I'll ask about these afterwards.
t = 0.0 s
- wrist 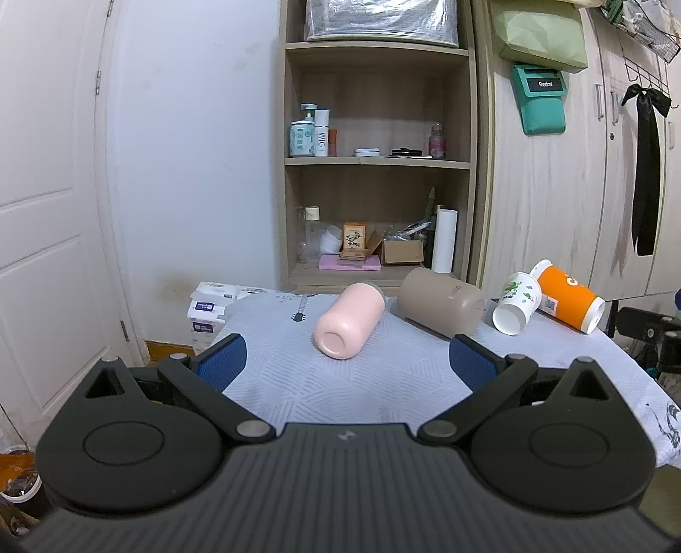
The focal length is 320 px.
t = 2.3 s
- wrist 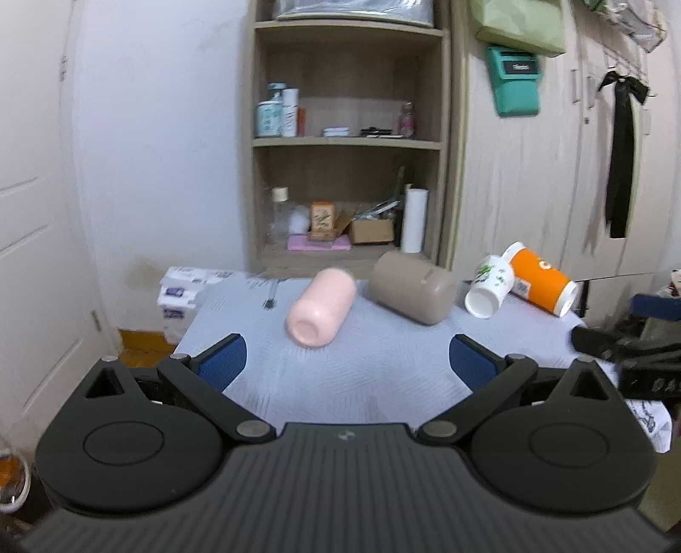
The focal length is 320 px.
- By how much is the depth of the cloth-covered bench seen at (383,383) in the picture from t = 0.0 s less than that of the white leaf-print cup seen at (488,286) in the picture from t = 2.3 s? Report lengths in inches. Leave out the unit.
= 3.4
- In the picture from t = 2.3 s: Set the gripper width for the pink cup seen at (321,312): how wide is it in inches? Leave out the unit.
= 2.3
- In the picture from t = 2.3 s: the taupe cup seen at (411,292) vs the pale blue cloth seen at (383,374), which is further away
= taupe cup
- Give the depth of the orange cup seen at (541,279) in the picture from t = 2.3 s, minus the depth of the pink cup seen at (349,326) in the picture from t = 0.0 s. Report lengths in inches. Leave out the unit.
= 3.4
